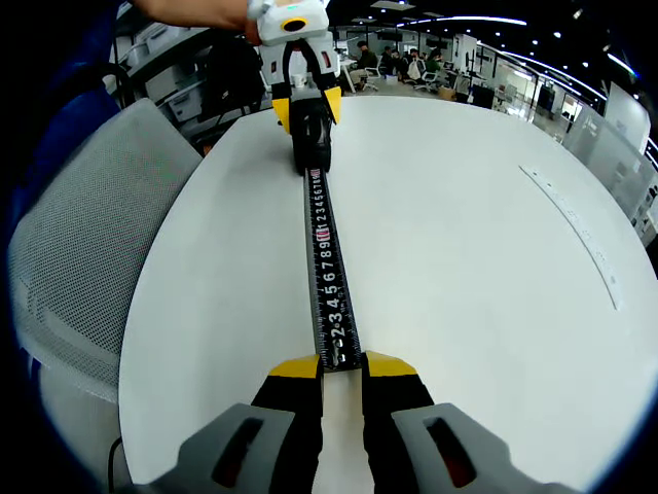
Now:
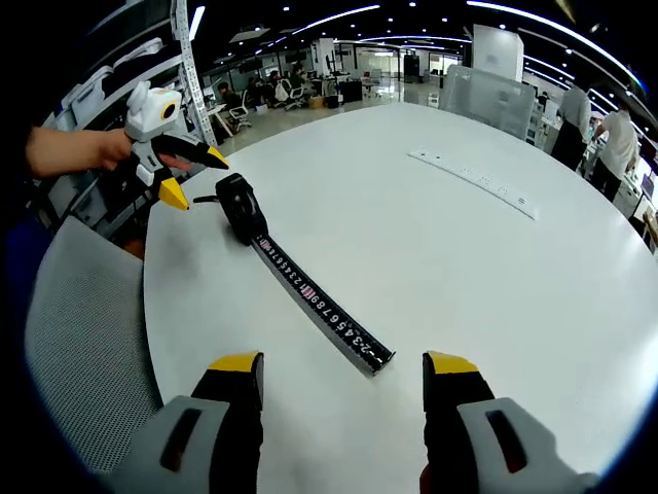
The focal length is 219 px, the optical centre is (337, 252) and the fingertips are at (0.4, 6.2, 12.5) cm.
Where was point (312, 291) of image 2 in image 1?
[327, 235]
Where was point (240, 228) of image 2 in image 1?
[299, 153]
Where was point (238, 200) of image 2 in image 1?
[306, 119]
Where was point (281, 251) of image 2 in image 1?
[325, 184]
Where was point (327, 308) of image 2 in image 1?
[330, 261]
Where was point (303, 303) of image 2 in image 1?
[310, 242]
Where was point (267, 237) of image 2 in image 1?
[323, 171]
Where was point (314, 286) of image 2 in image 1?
[332, 231]
